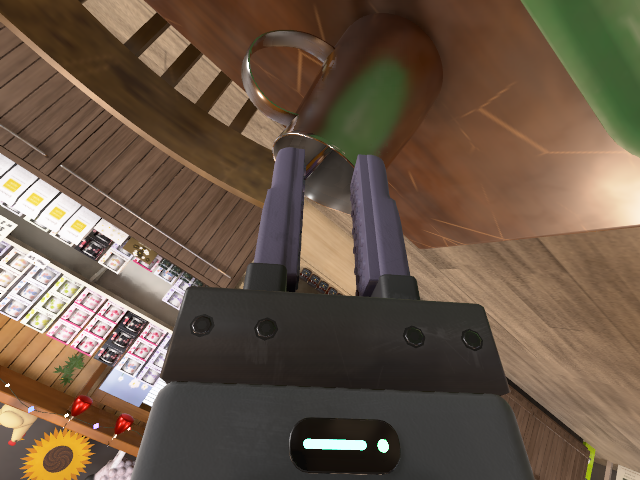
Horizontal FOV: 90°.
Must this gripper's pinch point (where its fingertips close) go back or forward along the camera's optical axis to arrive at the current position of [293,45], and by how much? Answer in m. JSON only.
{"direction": "forward", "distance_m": 0.088}

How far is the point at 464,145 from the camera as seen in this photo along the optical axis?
267mm

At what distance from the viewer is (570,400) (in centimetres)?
292.4

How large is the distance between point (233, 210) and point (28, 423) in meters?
1.646

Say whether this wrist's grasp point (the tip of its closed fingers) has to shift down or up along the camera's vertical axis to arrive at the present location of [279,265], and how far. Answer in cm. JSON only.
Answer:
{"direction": "down", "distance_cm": 3.5}

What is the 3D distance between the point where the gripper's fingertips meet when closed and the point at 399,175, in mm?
232

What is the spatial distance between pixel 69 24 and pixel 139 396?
2356mm

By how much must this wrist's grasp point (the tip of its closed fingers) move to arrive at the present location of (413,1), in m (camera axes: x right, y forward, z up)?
(0.054, 0.070, 0.119)

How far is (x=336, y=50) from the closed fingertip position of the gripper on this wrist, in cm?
12.8

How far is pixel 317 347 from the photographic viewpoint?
65 millimetres

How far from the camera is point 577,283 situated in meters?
1.513

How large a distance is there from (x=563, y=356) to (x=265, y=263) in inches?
113.23

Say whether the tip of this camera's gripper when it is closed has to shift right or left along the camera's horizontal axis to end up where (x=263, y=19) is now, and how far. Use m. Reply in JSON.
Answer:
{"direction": "left", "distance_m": 0.050}

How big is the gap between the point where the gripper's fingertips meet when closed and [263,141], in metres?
1.867

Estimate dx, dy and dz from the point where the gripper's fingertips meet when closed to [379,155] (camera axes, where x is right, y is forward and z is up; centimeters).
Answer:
(3.3, 6.7, 2.3)

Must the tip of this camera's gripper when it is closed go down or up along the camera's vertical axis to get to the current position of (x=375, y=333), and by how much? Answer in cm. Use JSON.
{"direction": "down", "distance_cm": 4.9}

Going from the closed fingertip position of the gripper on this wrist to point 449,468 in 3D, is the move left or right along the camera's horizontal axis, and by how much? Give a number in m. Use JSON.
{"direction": "right", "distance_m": 0.018}

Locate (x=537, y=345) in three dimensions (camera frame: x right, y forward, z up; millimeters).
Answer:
(1571, 2305, -762)

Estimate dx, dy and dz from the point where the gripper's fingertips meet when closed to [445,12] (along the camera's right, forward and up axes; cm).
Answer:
(7.2, 6.6, 10.9)

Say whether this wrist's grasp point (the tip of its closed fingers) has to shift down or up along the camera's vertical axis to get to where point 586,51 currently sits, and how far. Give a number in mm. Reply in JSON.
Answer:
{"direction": "up", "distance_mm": 66}
